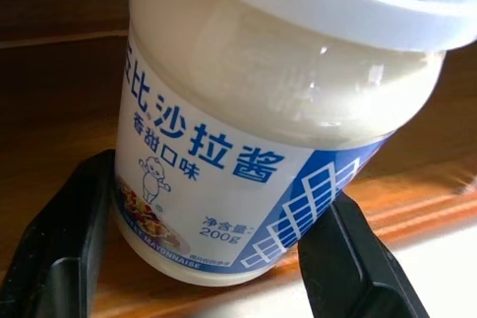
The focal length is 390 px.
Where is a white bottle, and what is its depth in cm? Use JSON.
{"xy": [294, 28], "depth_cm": 5.3}
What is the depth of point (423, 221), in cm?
14.8
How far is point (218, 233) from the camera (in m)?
0.078
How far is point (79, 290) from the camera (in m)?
0.072
